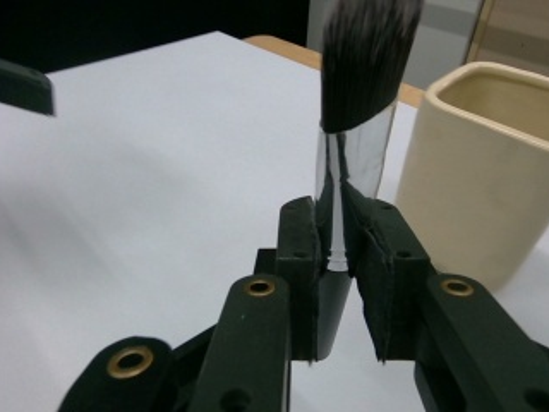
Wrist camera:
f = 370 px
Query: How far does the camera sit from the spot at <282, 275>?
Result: The spot at <282, 275> sits 7.6 centimetres from the camera.
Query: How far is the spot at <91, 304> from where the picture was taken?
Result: As far as I can tell, the spot at <91, 304> is 22.2 centimetres from the camera.
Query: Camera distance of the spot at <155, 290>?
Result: The distance from the camera to the spot at <155, 290> is 22.8 centimetres.
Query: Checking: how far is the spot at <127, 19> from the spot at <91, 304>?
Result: The segment joining the spot at <127, 19> and the spot at <91, 304> has a length of 108.5 centimetres.
